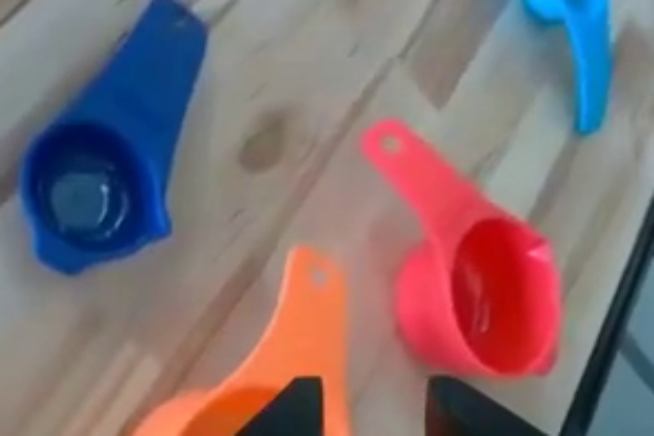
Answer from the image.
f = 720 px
Question: Which way could the handle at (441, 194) slide in the image and risk hitting the orange cup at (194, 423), right or left? Format: JSON
Answer: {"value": "left"}

Question: To make the handle's bounding box enclose the orange cup as well, do you extend it on the right or left side? Format: JSON
Answer: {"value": "left"}

Question: Cropping away the upper part of the picture bit by bit, which of the orange cup or the handle is the last to remain? Format: JSON
Answer: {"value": "the orange cup"}

